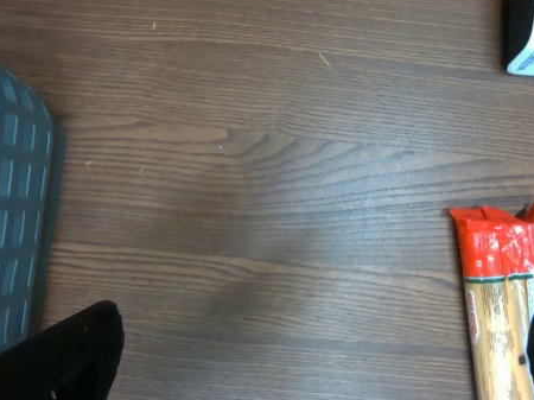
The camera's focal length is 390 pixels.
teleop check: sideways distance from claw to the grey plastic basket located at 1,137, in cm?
22.9 left
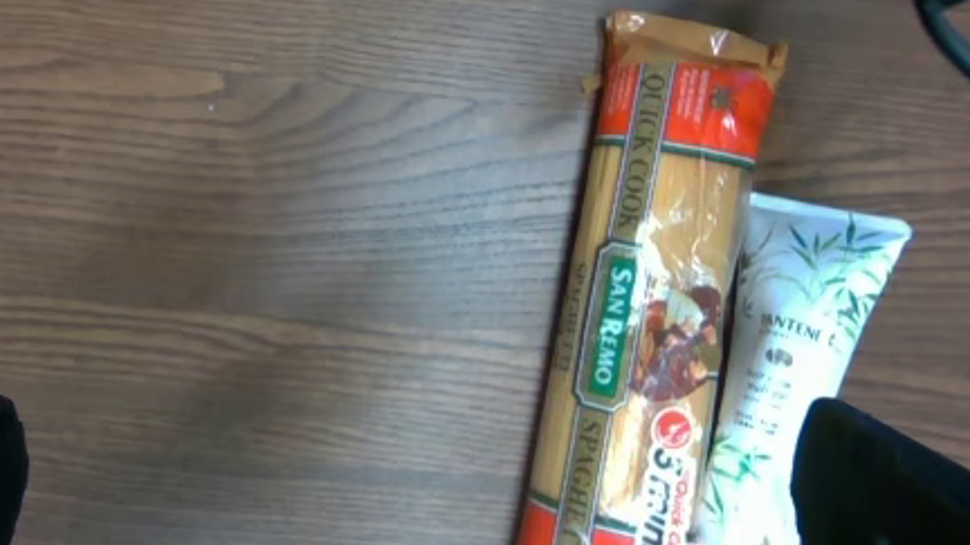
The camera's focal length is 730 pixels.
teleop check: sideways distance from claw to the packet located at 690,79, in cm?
14.3 right
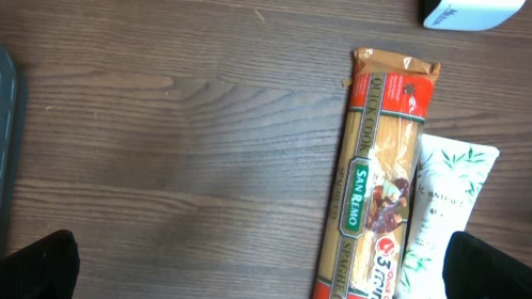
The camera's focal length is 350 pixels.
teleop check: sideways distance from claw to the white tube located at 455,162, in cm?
20.8 right
